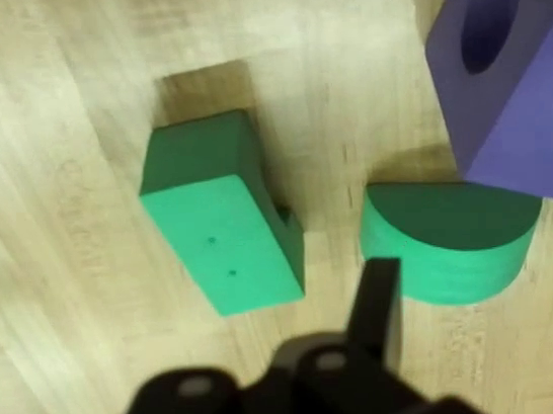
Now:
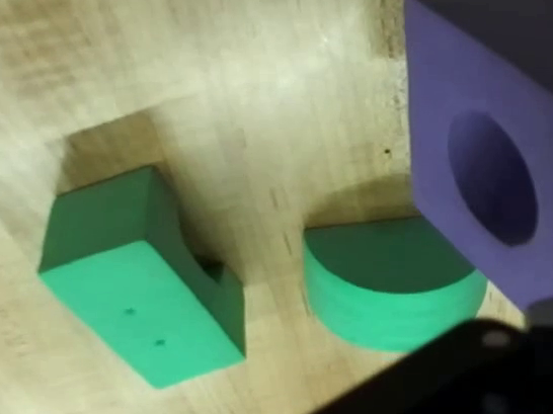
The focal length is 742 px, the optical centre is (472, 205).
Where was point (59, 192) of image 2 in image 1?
[156, 126]
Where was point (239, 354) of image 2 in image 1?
[299, 292]
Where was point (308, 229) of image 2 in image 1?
[371, 184]
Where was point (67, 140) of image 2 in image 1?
[172, 79]
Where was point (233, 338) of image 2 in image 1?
[297, 276]
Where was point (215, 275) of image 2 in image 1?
[284, 218]
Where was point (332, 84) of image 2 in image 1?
[414, 51]
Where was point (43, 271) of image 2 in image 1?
[143, 194]
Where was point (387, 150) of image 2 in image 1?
hidden
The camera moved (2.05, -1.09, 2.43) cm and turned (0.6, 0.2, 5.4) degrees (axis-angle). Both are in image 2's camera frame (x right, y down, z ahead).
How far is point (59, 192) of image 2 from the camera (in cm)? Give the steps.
In image 1: (156, 126)
Lens distortion: small
Without the rotation = (156, 126) rotated by (-0.6, -0.2, -5.4) degrees = (148, 164)
Parallax in x = 148 - 59 = 89 px
Pixels from centre = 148 - 472 = -324 px
Depth = (focal length × move right - pixels from centre × move ahead) / parallax = (742 × 2.05 - (-324) × 2.43) / 89 = (1521.1 - (-787.32)) / 89 = 2308.42 / 89 = 25.9 cm
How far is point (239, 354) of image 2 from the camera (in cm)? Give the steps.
In image 1: (299, 292)
Lens distortion: small
Without the rotation = (299, 292) rotated by (-0.6, -0.2, -5.4) degrees = (305, 316)
Parallax in x = 305 - 239 = 66 px
Pixels from centre = 305 - 472 = -167 px
Depth = (focal length × move right - pixels from centre × move ahead) / parallax = (742 × 2.05 - (-167) × 2.43) / 66 = (1521.1 - (-405.81)) / 66 = 1926.91 / 66 = 29.2 cm
